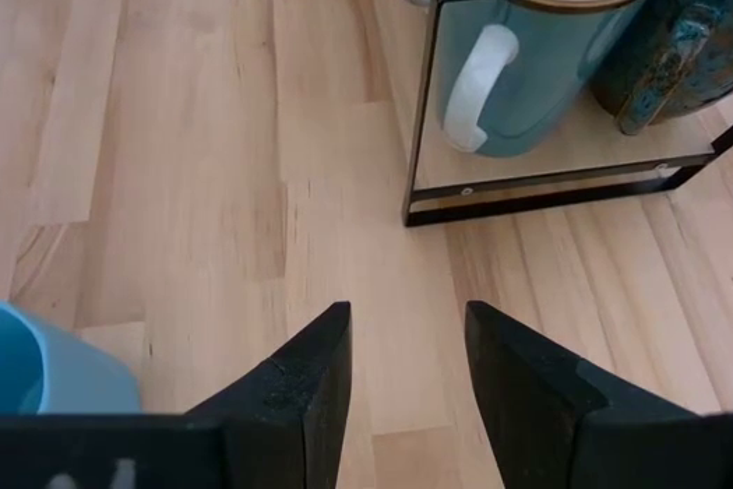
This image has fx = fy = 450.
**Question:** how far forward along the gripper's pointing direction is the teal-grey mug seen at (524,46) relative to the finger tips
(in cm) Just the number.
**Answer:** 12.2

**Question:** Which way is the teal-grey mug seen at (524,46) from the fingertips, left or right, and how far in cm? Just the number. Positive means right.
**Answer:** +5.7

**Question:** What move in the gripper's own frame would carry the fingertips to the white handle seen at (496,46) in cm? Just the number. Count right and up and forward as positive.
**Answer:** [+4.3, +6.6, +11.5]

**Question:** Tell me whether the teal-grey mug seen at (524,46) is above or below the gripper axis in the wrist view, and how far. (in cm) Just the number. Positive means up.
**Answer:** +6.7

